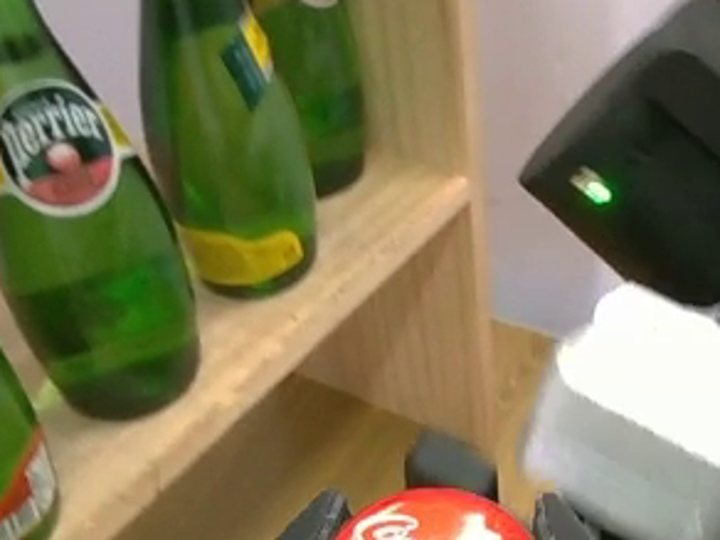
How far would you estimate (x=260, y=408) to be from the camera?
2.353 ft

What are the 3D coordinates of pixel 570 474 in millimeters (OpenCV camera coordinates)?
(38, 37, 170)

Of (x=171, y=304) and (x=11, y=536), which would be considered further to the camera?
(x=171, y=304)

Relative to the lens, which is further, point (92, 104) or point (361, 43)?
point (361, 43)

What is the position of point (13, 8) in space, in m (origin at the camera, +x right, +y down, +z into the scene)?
(-0.108, -0.081, 0.333)

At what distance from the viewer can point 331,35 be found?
48.9 centimetres

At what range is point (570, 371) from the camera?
165 mm

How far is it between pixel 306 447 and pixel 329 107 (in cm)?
26.9

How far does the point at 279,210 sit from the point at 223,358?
70mm

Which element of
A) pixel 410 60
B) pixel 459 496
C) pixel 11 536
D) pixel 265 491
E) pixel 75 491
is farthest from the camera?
pixel 265 491

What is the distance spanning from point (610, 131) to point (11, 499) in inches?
9.12

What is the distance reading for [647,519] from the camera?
0.16 m

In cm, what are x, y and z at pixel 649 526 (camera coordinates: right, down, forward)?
(5.1, 4.5, 16.3)

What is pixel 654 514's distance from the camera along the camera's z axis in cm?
16.1

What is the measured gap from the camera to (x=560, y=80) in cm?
67.7

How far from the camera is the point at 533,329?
748 millimetres

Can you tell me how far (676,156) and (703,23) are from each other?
33mm

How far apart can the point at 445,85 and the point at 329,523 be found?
1.318 ft

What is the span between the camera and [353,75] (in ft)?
1.69

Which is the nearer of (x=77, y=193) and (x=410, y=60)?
(x=77, y=193)

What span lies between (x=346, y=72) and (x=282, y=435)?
11.33 inches

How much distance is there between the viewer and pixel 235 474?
2.182 feet

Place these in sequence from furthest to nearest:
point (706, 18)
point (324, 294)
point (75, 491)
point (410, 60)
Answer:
point (410, 60) → point (324, 294) → point (75, 491) → point (706, 18)
